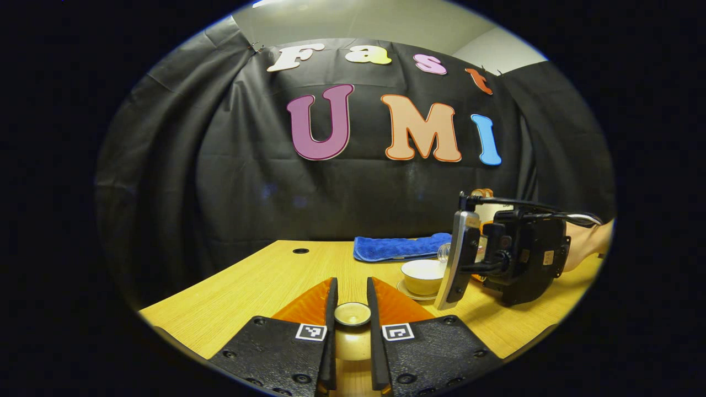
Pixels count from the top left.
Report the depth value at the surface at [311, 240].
65.2 cm.

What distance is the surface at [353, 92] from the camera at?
56.4 cm.

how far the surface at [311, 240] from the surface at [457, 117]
84.7 cm.

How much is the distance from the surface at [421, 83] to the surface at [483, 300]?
87.3 cm.

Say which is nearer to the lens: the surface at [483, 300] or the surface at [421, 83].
The surface at [483, 300].

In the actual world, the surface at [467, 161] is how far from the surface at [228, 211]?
95.8 cm.

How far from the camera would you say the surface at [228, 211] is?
53.2 cm.

